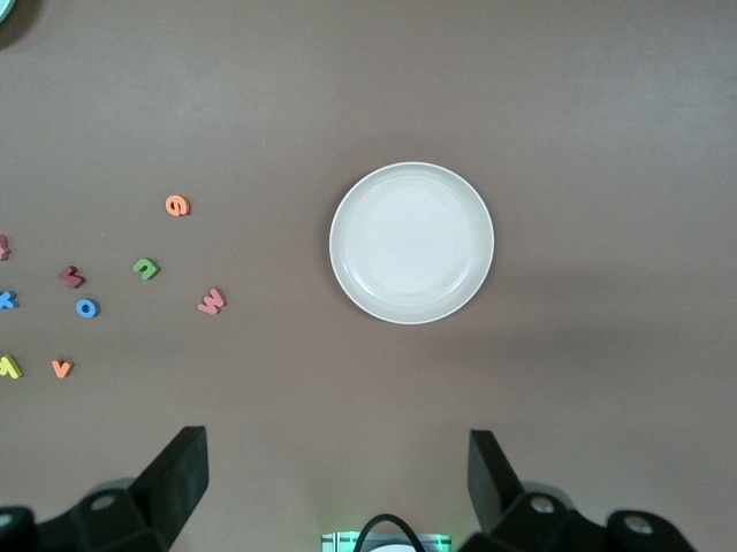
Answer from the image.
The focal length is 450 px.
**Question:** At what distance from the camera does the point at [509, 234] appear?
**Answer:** Roughly 558 mm from the viewpoint.

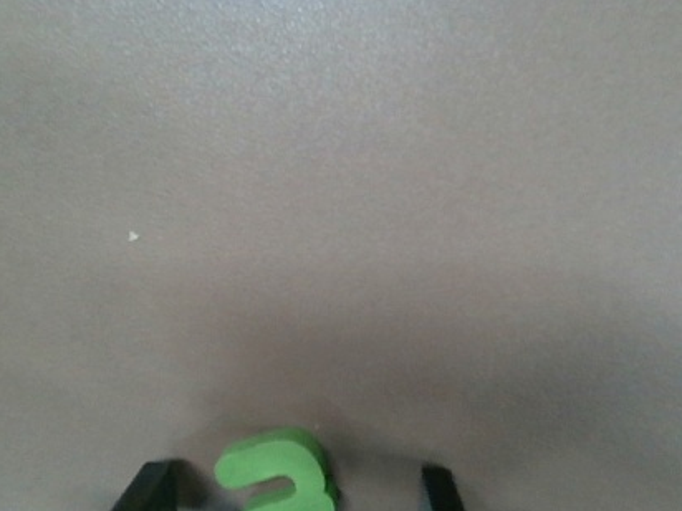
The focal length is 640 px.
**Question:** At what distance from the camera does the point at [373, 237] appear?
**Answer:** Roughly 146 mm from the viewpoint.

